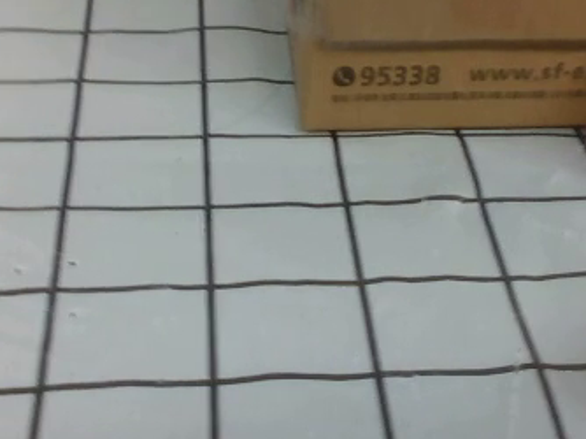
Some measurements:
> Does point (141,339) appear deeper in the image than point (395,106)? Answer yes or no.
no
> Does point (327,415) appear deeper in the image than point (71,21)? Answer yes or no.
no
> Does point (413,248) appear deeper in the image than point (353,422)? Answer yes or no.
yes
> Tell me the distance between the camera and point (90,130). Answer in mm. Number only.
404
> Next, the distance between point (413,248) and point (395,106). Answer in mm. Number only.
66
